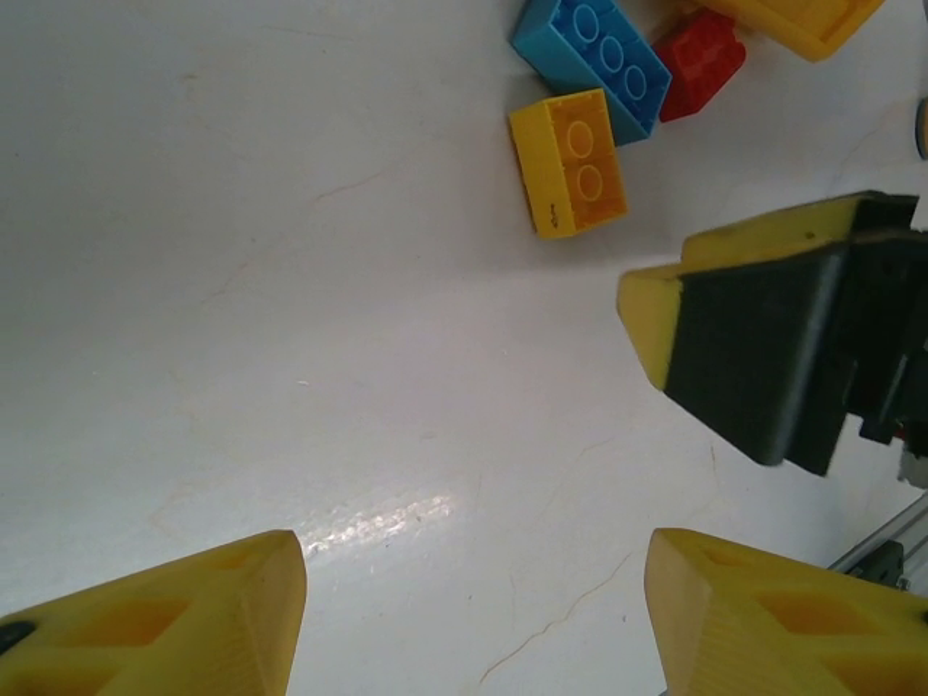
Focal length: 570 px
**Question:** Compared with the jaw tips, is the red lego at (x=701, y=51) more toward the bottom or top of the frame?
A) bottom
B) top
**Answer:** B) top

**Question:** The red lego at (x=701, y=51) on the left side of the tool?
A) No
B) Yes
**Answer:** A) No

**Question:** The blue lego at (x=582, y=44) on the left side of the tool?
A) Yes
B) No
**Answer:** B) No

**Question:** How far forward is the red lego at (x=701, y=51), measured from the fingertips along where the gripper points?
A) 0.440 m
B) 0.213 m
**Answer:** B) 0.213 m

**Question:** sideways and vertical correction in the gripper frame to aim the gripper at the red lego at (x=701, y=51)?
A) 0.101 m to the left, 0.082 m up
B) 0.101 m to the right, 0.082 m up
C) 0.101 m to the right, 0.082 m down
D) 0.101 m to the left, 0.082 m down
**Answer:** B) 0.101 m to the right, 0.082 m up

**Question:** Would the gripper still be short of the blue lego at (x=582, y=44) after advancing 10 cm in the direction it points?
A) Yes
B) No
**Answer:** A) Yes

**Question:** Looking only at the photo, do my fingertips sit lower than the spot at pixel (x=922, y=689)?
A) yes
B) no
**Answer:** B) no

